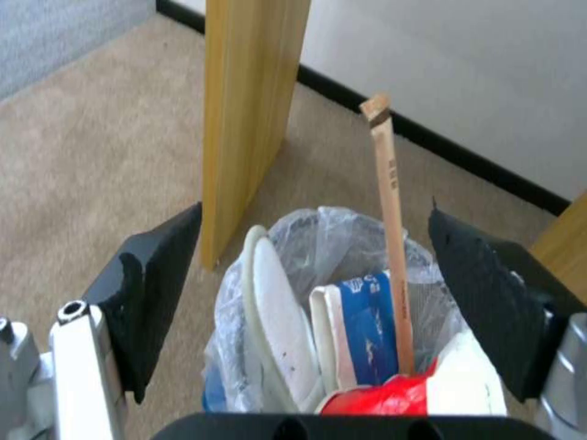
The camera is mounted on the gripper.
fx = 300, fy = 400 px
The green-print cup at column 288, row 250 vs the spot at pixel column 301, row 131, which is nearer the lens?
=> green-print cup not found
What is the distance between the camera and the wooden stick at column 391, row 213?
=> 22.7 cm
